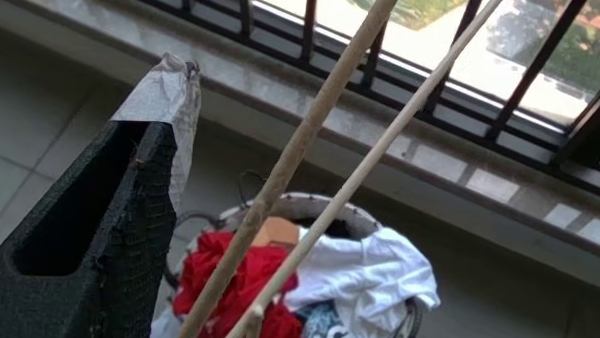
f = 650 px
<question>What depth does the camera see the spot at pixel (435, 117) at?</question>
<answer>approximately 46.6 inches</answer>
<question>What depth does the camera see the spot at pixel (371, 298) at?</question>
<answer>approximately 40.5 inches</answer>
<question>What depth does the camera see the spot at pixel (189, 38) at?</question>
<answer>approximately 51.3 inches</answer>
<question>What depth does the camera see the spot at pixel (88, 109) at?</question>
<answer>approximately 60.4 inches</answer>
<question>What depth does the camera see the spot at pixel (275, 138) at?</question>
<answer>approximately 54.0 inches</answer>
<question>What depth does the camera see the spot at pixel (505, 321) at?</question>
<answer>approximately 53.0 inches</answer>
